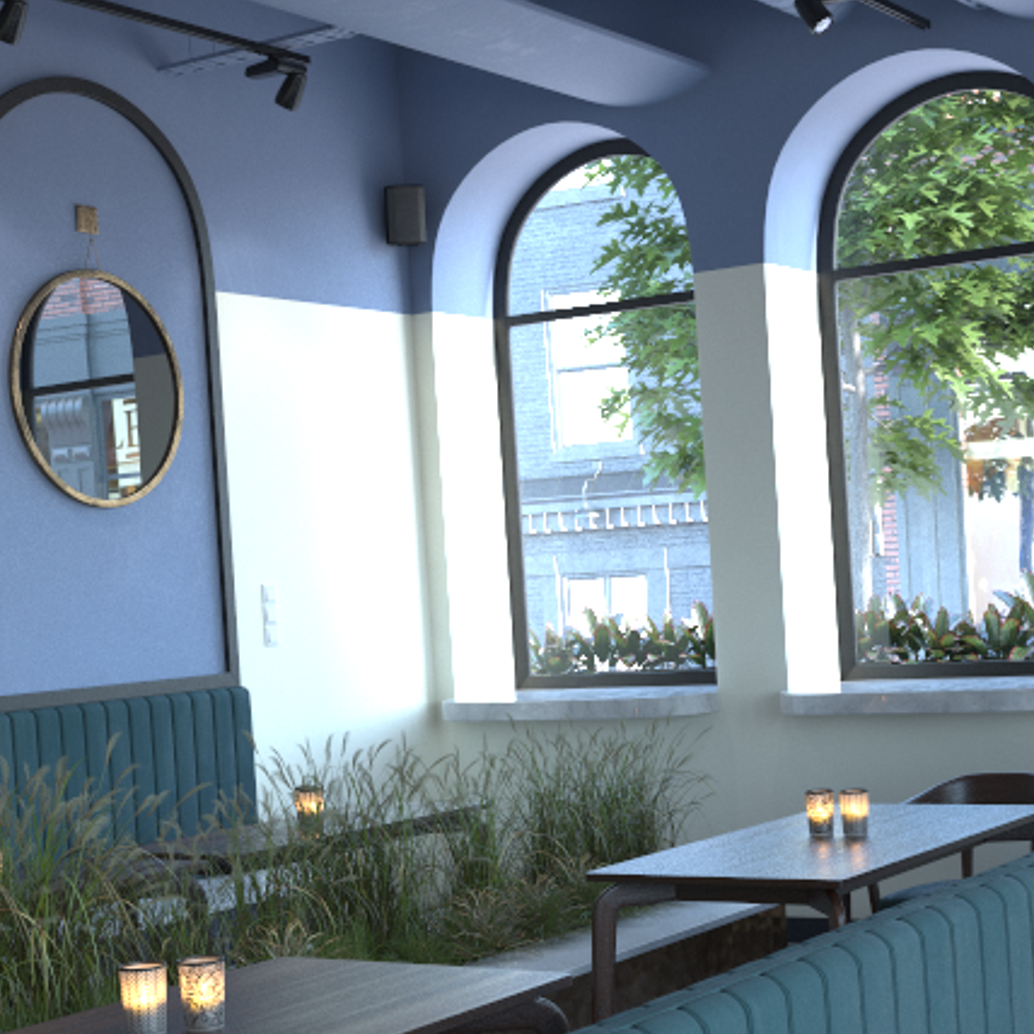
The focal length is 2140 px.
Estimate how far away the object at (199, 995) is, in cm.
363.9
